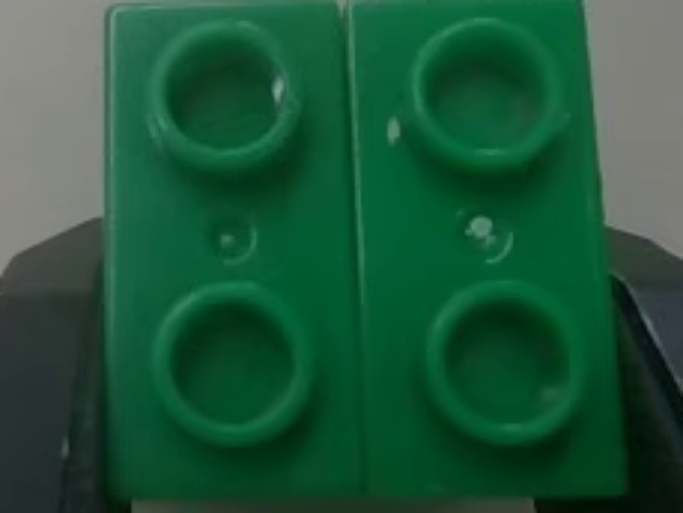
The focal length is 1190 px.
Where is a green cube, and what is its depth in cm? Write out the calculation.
Position in the image: (231, 311)
Opposite edges: (219, 5), (237, 497)
Size in the image = sqrt((237 - 219)^2 + (497 - 5)^2) = 492 px
True size ≈ 3.3 cm
Depth = focal length * true size / size in the image = 1190 * 3.3 / 492 = 8.0 cm
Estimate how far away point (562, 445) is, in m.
0.07
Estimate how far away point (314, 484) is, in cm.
7.4
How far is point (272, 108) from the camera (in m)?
0.08
